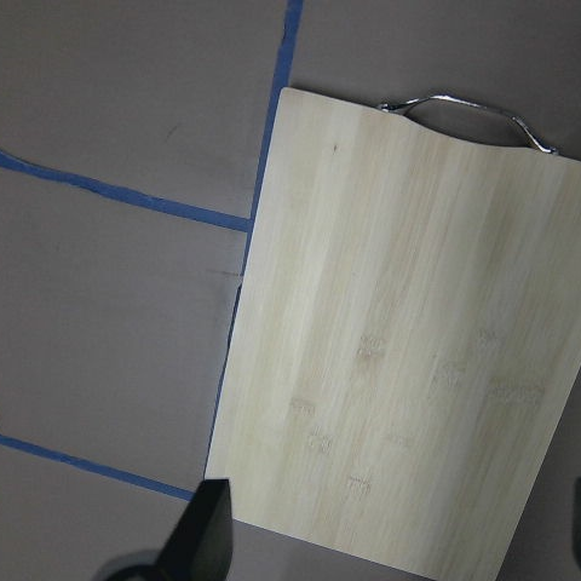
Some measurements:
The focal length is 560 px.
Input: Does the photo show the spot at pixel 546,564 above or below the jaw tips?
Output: Below
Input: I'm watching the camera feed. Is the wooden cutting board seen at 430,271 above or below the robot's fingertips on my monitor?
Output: Above
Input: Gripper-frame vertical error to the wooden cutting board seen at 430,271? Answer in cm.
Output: 4.6 up
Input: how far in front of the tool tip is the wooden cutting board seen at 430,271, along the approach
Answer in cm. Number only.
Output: 22.8
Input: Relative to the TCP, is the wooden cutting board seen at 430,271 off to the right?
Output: Yes
